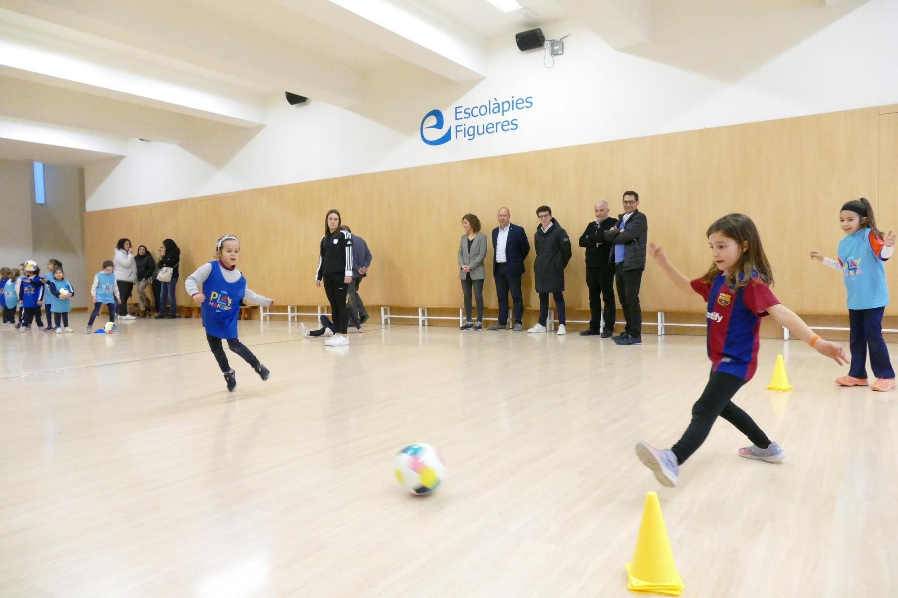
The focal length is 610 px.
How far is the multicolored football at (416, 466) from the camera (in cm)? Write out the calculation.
Edges: (419, 442), (419, 495)
Real size ≈ 20.7 cm
Size in pixels = 495 - 442 = 53 px
Depth = focal length * real size / size in pixels = 610 * 20.7 / 53 = 238.2 cm
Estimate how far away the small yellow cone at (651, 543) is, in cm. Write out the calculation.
Edges: (647, 492), (677, 596)
Real size ≈ 29.6 cm
Size in pixels = sqrt((677 - 647)^2 + (596 - 492)^2) = 108 px
Depth = focal length * real size / size in pixels = 610 * 29.6 / 108 = 167.2 cm
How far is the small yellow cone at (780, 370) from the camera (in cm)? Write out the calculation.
Edges: (780, 353), (780, 391)
Real size ≈ 26.7 cm
Size in pixels = 391 - 353 = 38 px
Depth = focal length * real size / size in pixels = 610 * 26.7 / 38 = 428.6 cm
